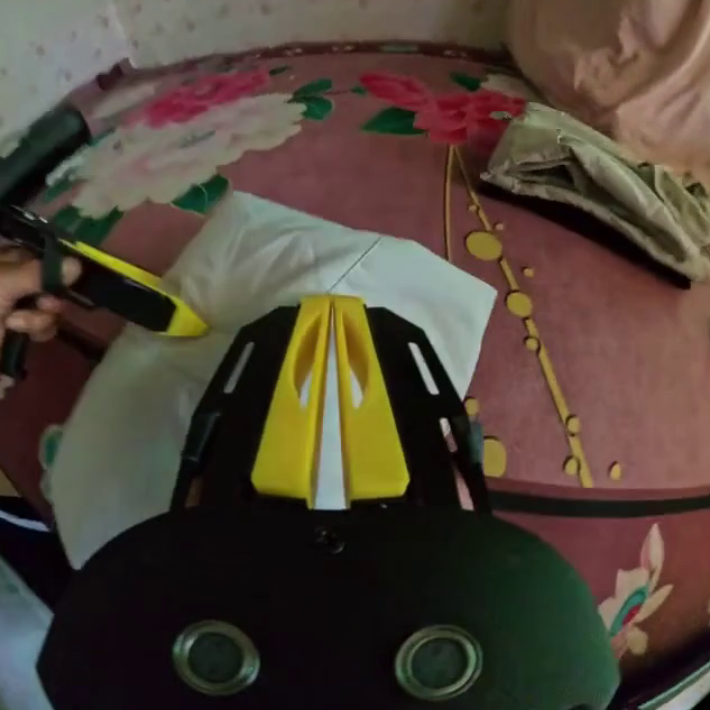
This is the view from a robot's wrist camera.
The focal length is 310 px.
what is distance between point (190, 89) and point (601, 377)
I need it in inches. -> About 74.6 inches apart.
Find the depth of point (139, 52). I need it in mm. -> Somewhere near 1315 millimeters.
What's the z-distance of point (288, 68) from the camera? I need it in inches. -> Roughly 40.9 inches.
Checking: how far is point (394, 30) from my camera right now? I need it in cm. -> I'd say 118.8 centimeters.
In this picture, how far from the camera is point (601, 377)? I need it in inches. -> 14.9 inches or so.
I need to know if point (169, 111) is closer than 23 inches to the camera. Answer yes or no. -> No.
